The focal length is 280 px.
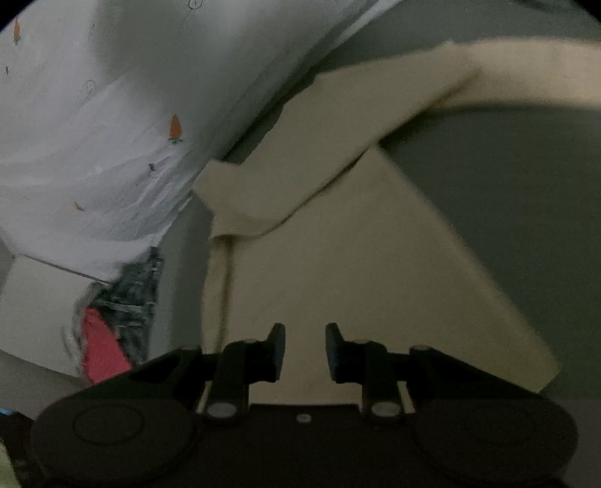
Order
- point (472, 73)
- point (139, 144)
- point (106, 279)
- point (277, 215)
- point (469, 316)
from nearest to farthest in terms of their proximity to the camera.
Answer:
point (469, 316)
point (472, 73)
point (277, 215)
point (139, 144)
point (106, 279)

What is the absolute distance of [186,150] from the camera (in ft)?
1.675

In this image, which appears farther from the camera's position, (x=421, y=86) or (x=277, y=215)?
(x=277, y=215)

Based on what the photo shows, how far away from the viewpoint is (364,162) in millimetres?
250

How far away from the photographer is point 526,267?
12.1 centimetres

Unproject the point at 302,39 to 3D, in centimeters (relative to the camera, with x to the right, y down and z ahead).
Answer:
(-0.8, -36.4, 36.7)

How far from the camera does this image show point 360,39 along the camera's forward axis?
0.357 meters

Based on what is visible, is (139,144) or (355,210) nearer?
(355,210)

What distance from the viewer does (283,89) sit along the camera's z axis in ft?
1.496

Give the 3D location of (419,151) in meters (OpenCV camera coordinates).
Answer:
(0.093, -0.086, 0.206)

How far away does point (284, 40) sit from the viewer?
0.362 metres

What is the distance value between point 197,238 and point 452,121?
48.1 centimetres

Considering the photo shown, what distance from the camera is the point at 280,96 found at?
1.557 ft

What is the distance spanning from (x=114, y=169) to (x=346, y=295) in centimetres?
59.4

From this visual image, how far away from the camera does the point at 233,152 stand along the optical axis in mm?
548

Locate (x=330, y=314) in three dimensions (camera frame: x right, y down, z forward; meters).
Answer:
(0.019, 0.048, 0.221)

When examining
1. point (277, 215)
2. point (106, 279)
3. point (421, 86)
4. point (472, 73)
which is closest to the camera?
point (472, 73)

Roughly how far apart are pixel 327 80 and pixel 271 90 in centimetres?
14.3

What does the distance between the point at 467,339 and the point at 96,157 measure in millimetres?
703

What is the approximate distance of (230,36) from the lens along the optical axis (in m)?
0.334

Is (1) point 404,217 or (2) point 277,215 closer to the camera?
(1) point 404,217

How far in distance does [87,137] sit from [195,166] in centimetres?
27.1
